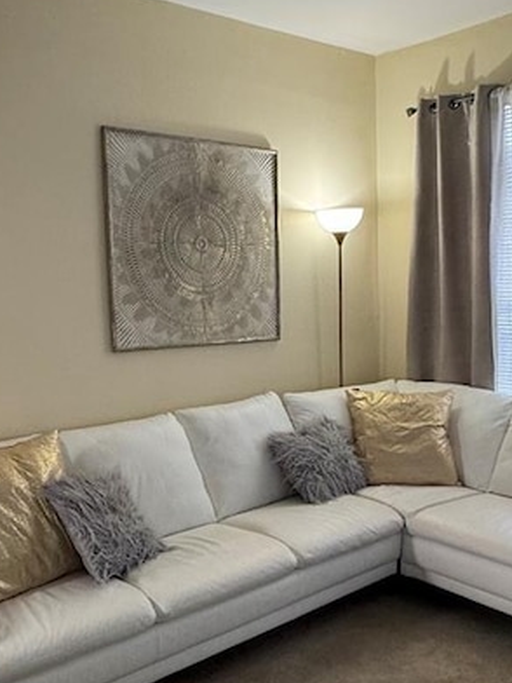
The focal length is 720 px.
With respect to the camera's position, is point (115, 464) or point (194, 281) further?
point (194, 281)

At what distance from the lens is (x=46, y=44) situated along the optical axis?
10.0 feet

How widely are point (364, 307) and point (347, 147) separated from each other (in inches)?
36.9

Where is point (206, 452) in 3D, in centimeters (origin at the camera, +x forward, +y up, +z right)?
(315, -49, -21)

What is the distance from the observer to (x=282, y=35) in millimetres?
3862

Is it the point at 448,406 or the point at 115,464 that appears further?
the point at 448,406

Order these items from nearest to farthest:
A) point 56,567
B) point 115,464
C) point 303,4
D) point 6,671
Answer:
point 6,671
point 56,567
point 115,464
point 303,4

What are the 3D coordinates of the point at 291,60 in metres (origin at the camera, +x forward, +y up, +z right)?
(3.91, 1.48, 0.20)

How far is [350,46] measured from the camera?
4.11m

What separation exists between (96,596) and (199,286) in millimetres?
1697

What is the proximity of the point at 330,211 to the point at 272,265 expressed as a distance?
41cm

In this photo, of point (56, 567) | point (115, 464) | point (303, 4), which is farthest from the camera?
point (303, 4)

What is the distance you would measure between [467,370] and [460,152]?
114 centimetres

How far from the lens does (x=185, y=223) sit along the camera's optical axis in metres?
3.49

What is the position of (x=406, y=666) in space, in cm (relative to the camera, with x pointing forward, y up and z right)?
(260, -122, 57)

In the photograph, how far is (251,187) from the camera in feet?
12.2

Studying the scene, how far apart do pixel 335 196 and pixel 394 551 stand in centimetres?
207

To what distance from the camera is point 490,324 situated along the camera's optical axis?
12.1 ft

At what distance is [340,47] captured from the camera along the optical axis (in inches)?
162

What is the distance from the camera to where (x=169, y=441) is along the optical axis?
3069mm

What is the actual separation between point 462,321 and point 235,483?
1.56m

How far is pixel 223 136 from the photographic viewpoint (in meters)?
3.65

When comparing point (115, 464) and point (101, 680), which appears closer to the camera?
point (101, 680)
